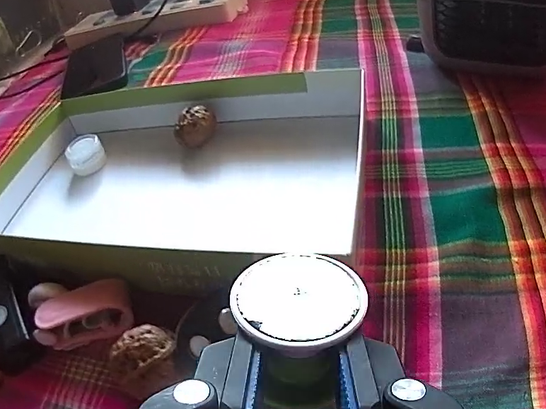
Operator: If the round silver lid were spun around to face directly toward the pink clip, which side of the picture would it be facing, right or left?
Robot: left
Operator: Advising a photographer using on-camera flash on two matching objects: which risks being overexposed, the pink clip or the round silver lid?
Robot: the round silver lid
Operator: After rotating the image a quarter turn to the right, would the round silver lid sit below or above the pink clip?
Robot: below
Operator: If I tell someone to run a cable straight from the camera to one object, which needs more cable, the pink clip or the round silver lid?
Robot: the pink clip
